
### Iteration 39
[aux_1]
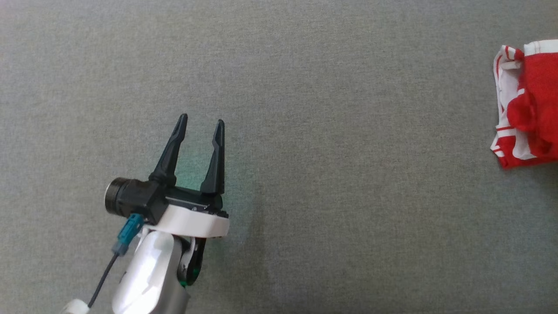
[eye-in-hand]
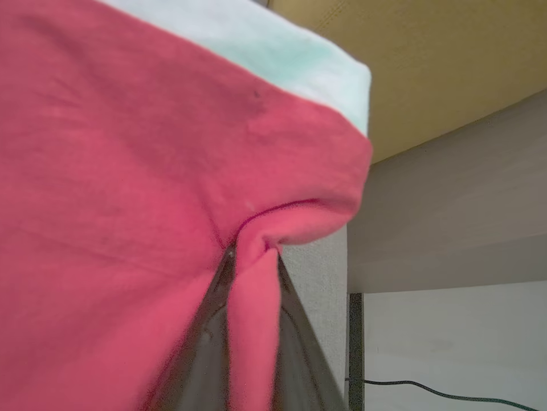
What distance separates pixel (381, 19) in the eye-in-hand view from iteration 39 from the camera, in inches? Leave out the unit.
13.0
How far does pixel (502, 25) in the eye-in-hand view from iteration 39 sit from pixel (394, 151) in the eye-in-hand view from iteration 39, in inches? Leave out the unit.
8.6

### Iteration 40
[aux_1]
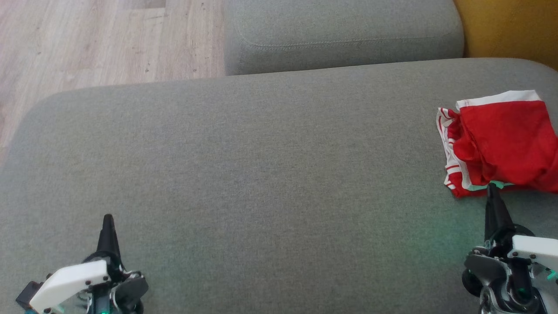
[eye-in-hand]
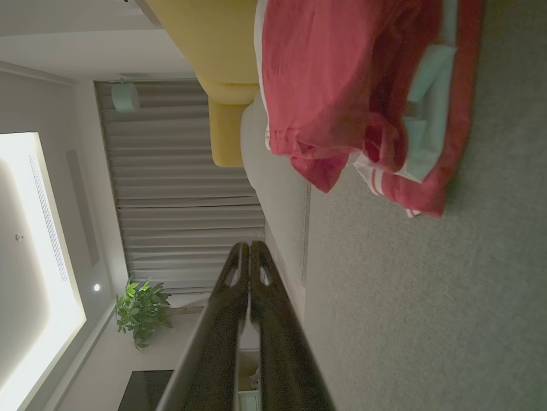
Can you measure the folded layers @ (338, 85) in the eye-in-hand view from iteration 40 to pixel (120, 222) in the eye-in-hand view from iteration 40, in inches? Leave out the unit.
163.8
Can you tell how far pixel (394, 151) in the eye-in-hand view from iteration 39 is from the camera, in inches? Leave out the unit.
20.2
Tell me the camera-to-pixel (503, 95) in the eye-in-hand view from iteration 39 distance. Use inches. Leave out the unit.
15.7
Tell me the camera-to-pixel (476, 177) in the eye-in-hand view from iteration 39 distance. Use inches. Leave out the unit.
17.2
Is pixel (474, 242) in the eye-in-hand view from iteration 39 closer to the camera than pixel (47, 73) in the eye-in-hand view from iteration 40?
Yes.
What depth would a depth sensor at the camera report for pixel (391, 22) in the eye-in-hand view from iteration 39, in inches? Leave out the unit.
13.1
